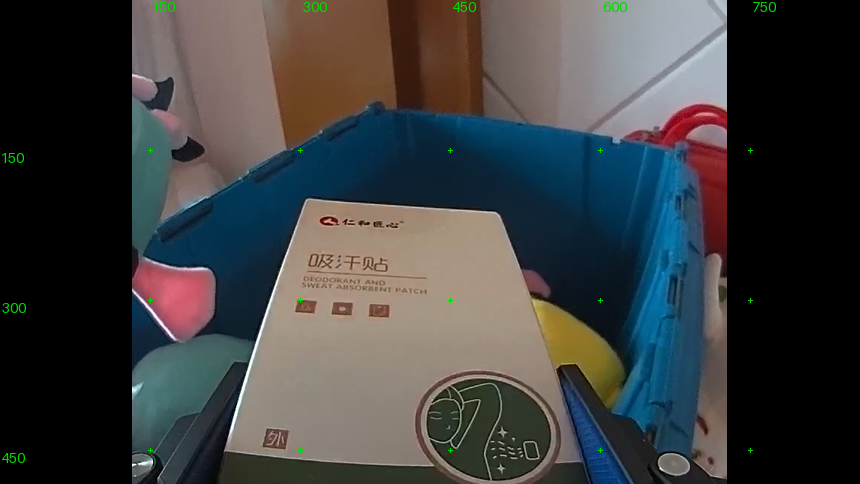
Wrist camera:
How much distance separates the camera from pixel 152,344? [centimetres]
33.8 cm
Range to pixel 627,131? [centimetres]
74.2 cm
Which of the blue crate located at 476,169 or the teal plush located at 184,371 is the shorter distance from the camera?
the teal plush
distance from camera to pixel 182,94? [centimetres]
125.2 cm
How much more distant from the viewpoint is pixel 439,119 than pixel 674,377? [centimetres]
38.3 cm
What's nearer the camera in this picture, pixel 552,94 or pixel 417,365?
pixel 417,365
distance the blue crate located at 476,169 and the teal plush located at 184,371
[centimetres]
42.9 cm
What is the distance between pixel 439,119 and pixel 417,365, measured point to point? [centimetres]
50.6 cm
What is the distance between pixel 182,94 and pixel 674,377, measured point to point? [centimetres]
147.9 cm
